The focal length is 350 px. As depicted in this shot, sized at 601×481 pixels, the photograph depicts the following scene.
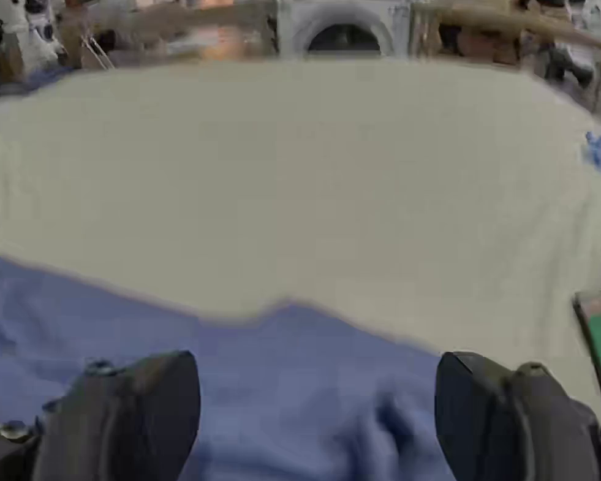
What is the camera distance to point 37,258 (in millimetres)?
327

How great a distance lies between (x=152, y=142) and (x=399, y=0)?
126.3cm

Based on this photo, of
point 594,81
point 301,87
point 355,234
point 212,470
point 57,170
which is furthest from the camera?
point 594,81

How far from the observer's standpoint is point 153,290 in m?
0.301

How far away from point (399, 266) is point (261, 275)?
0.127m

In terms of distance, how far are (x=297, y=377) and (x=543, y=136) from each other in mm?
627

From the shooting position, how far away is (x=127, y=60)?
4.146 m

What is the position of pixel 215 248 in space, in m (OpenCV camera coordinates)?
(-0.085, 0.009, 0.343)

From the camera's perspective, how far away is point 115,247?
0.343 metres

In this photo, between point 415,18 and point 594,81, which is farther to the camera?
point 594,81

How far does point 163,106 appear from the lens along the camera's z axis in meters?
0.677

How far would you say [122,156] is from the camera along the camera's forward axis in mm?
503

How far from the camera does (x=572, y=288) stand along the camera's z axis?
0.273 m

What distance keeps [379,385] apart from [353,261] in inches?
5.10

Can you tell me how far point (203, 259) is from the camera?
0.332m

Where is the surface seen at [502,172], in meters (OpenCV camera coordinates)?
(0.288, -0.091, 0.436)

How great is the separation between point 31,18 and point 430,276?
14.318 feet

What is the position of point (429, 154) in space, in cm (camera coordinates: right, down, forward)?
(19.1, -12.5, 48.0)

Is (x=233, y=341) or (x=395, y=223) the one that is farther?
(x=395, y=223)

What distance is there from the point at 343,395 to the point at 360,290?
0.344 ft

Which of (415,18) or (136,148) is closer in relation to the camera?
(136,148)

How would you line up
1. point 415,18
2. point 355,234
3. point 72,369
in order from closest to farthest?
point 72,369
point 355,234
point 415,18

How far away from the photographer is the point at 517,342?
0.791 ft
